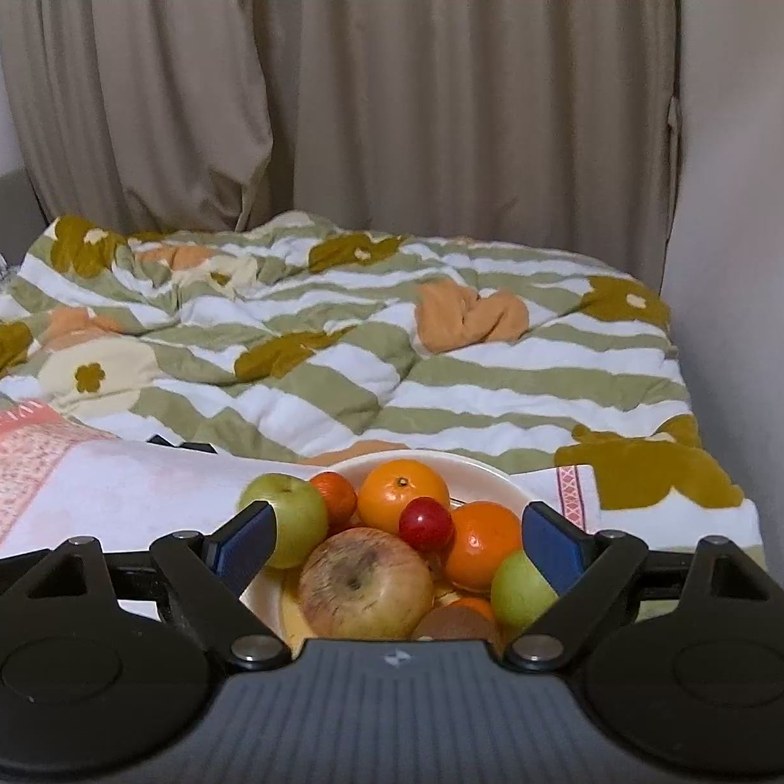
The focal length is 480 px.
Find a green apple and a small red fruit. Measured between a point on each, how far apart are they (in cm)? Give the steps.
Green apple: pixel (301, 515), depth ~ 25.5 cm
Small red fruit: pixel (426, 523), depth ~ 26.0 cm
Offset in the image plane ~ 6.9 cm
Depth offset = 26.0 - 25.5 = 0.5 cm
Straight-line distance = sqrt(offset in the image plane**2 + depth offset**2) = sqrt(6.9**2 + 0.5**2) = 6.9 cm
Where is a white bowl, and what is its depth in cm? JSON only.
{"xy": [469, 480], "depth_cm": 33.0}
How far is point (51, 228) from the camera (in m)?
1.016
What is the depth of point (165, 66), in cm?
103.8
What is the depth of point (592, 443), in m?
0.576
